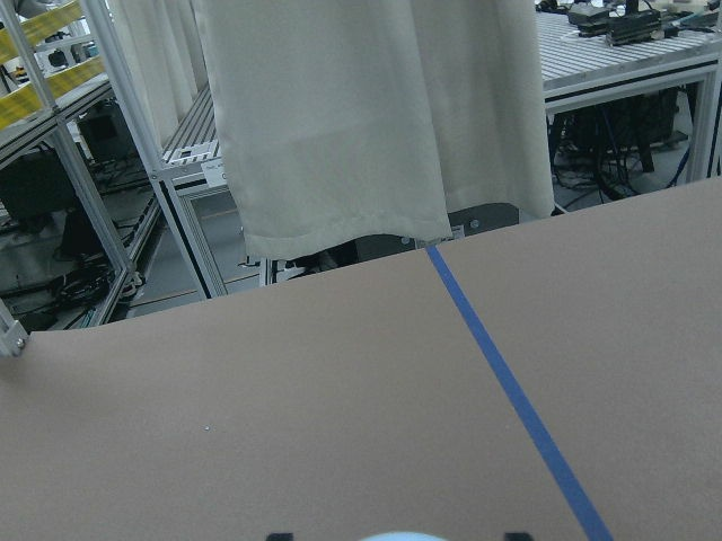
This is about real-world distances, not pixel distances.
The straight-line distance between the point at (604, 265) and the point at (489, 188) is 71.0 centimetres.
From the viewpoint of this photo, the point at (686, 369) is 31.2 centimetres away.
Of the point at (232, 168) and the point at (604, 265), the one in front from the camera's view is the point at (604, 265).
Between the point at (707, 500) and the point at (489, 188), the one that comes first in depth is the point at (707, 500).
